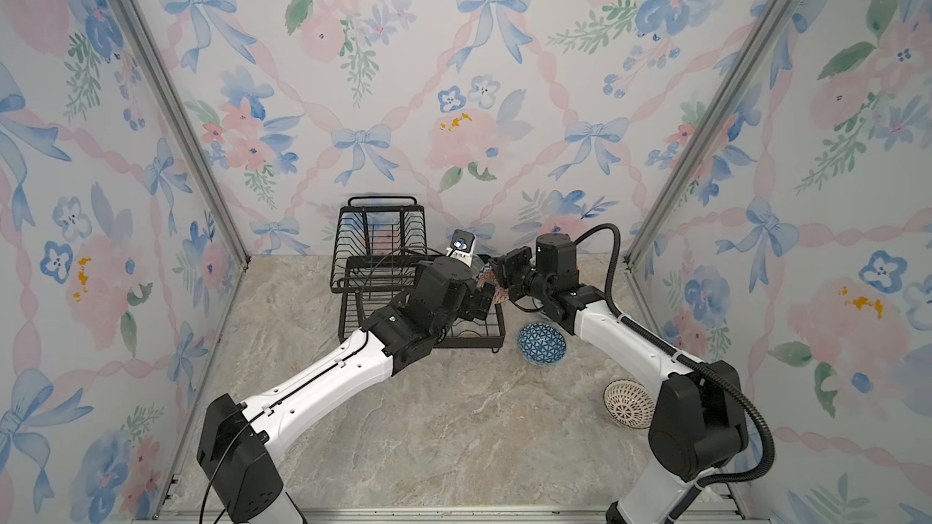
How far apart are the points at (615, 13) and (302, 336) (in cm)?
97.4
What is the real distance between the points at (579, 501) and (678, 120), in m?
0.866
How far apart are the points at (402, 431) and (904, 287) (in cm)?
83.6
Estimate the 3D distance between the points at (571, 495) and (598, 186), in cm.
75.5
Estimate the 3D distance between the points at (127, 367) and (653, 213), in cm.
128.5
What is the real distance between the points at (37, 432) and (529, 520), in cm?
83.5
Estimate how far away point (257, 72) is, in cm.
85.5
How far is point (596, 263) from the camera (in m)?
1.215
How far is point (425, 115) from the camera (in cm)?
92.7
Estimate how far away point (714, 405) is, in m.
0.514
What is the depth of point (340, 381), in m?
0.481
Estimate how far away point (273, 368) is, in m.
0.999
